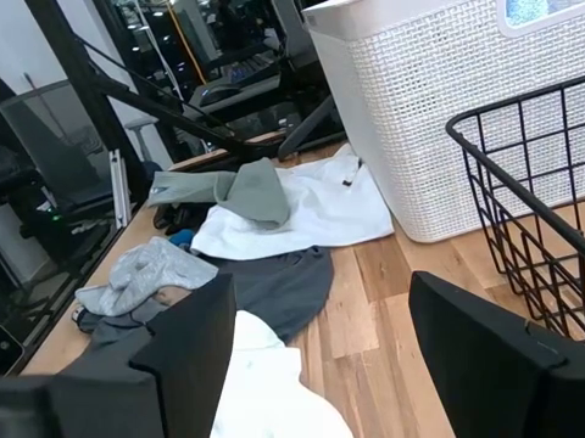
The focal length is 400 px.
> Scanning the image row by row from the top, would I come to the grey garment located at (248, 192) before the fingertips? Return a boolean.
true
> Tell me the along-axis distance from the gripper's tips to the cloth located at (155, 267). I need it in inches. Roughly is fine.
roughly 10 inches
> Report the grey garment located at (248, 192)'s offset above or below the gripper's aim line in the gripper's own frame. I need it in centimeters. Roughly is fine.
9 centimeters down
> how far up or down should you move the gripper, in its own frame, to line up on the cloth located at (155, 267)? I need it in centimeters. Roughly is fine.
13 centimeters down
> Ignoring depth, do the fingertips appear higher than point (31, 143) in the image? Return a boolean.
false
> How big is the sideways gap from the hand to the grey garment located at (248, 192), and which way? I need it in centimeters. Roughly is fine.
7 centimeters to the left
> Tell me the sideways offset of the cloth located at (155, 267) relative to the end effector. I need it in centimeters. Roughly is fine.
15 centimeters to the left
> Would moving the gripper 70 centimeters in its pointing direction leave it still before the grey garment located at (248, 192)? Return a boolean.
false
